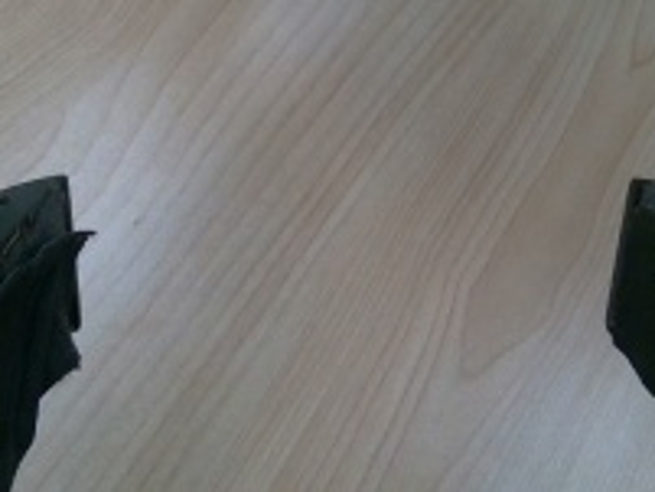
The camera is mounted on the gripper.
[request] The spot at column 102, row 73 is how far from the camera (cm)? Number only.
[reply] 19.7
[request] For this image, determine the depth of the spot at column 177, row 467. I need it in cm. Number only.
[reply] 16.9
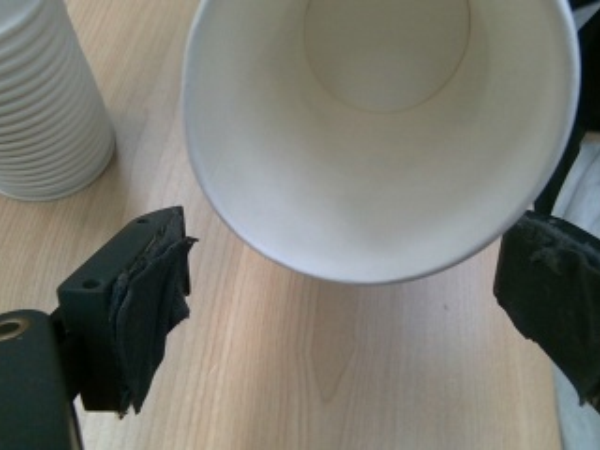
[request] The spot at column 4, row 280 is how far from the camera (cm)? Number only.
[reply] 19.8
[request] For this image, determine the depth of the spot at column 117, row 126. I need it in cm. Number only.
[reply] 24.0
